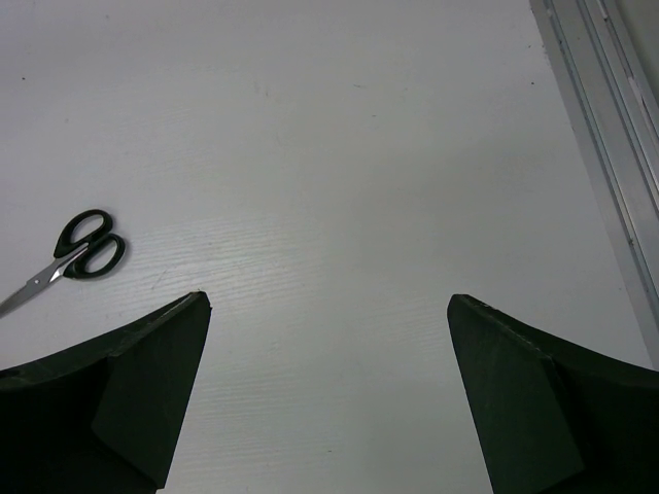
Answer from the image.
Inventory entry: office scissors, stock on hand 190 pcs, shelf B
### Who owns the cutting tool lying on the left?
The photo gives no way to tell who owns it.

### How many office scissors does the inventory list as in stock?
190 pcs

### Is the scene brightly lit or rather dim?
Rather dim, with soft grey light

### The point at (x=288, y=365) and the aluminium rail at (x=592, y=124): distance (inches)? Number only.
13.3

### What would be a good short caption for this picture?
Scissors on a pale surface

